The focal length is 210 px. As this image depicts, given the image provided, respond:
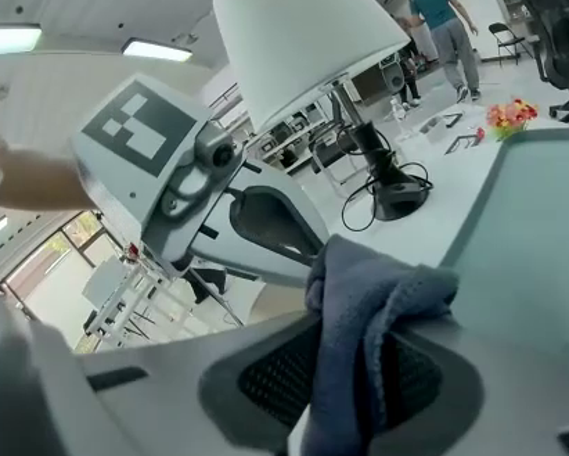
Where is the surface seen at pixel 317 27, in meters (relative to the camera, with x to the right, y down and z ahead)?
(0.017, -0.163, 0.126)

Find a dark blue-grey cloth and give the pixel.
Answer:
(363, 331)

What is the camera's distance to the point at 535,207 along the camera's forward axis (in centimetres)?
11.4

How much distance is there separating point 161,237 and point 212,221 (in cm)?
3.5

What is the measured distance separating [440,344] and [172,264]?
17.0 cm

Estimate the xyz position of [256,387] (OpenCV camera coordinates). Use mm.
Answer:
(-12, 53, 64)

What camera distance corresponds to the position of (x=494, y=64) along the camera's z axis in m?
1.872

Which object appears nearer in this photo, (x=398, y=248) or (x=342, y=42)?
(x=342, y=42)

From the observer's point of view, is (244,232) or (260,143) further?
(260,143)

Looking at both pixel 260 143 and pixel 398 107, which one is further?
pixel 260 143

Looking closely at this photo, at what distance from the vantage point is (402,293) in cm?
7.7

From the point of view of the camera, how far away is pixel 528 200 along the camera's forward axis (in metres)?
0.123

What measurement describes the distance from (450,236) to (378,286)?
167 mm

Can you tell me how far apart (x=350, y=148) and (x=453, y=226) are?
151.3cm

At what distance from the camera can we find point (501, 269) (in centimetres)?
11.6

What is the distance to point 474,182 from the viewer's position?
0.198m

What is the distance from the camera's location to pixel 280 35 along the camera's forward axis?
0.139 meters

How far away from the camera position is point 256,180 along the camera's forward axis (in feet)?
0.556
